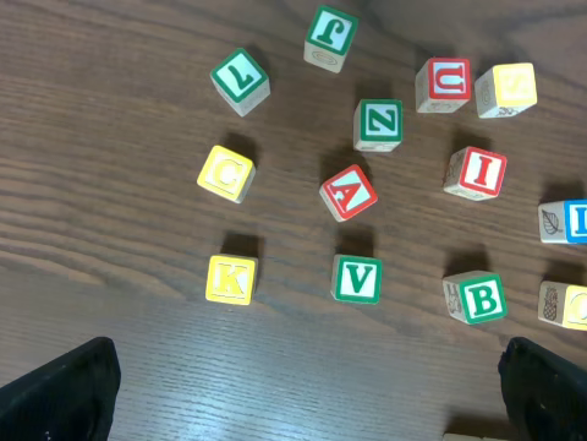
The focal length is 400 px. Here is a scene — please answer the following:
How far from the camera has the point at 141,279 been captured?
29.6 cm

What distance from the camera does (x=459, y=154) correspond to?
0.285 metres

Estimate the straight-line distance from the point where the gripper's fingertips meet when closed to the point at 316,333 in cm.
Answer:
20.6

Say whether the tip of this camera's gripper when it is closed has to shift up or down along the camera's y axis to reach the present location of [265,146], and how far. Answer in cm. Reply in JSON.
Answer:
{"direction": "up", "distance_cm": 9.0}

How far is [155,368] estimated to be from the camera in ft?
0.959

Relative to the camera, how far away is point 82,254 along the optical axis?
296 mm

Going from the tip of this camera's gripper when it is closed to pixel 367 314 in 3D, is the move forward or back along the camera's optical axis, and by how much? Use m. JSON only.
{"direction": "forward", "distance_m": 0.201}

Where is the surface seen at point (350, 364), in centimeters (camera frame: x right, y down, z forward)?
(4.3, 10.7, 29.4)

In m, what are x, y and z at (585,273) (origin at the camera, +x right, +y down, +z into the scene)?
(0.227, 0.042, 0.299)

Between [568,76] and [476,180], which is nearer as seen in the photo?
[476,180]

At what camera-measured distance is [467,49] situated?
307mm

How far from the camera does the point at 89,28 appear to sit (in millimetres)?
305

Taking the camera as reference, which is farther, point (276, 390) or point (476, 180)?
point (276, 390)

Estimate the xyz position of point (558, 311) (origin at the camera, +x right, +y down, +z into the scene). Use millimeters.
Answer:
(189, 65, 275)

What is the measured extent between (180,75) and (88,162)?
0.310 ft

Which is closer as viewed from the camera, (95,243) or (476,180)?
(476,180)

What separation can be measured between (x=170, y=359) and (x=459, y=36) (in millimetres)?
332

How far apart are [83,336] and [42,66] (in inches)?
8.03

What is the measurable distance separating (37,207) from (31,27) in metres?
0.137

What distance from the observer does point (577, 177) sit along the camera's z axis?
303 mm

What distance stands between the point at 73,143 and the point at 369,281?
23.9 centimetres

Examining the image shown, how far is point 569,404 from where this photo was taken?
0.229 feet

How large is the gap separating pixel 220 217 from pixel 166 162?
5.8cm

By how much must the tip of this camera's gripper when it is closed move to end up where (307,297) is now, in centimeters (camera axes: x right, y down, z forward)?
(0.9, 2.3, 20.1)

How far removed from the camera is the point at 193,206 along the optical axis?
0.299 meters
